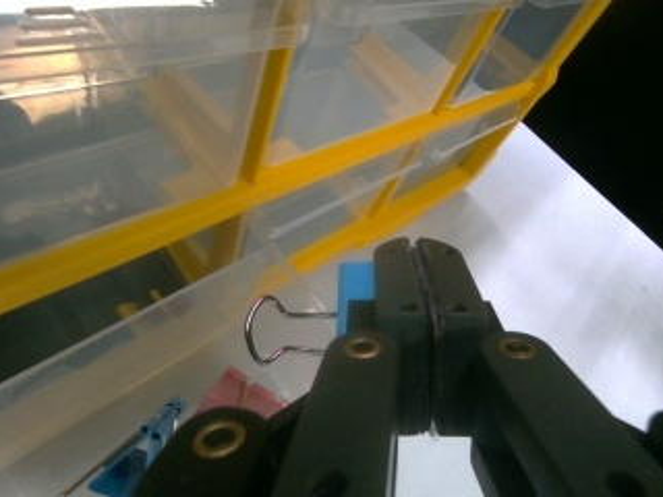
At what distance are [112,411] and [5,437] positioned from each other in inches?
2.30

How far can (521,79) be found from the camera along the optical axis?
0.968 ft

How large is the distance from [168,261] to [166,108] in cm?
14.4

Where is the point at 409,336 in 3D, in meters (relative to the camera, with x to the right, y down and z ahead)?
(0.014, 0.016, 0.080)

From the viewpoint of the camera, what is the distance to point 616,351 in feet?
1.152

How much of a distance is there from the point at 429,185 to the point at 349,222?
0.094 m

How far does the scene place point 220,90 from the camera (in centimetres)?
13.4

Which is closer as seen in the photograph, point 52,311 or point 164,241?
point 164,241

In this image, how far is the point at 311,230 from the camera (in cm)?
27.3

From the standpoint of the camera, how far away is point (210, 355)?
0.830ft

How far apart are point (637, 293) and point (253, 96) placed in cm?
41.6

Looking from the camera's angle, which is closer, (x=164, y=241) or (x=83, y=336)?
(x=164, y=241)

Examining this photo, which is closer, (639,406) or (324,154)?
(324,154)

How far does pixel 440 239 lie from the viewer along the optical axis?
36.1 cm

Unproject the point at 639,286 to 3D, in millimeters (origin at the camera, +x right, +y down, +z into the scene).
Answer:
(297, 37, 407)

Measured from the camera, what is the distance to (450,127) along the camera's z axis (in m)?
0.257

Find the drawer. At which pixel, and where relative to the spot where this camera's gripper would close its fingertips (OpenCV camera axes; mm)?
(88, 394), offset (-116, 51, 74)

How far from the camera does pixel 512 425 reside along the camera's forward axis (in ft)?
0.195
